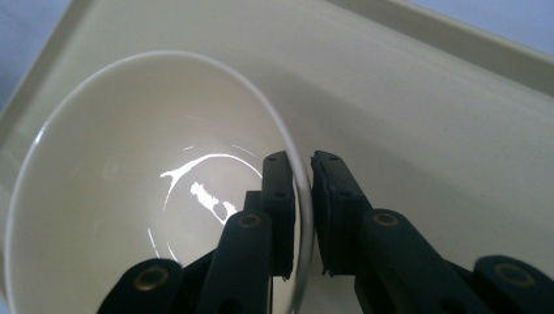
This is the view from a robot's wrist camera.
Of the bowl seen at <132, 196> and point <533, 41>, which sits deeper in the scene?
bowl seen at <132, 196>

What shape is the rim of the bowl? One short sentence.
The bowl's rim is round.

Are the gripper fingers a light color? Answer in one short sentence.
No, the gripper fingers are black.

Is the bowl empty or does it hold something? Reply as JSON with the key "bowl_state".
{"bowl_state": "empty"}

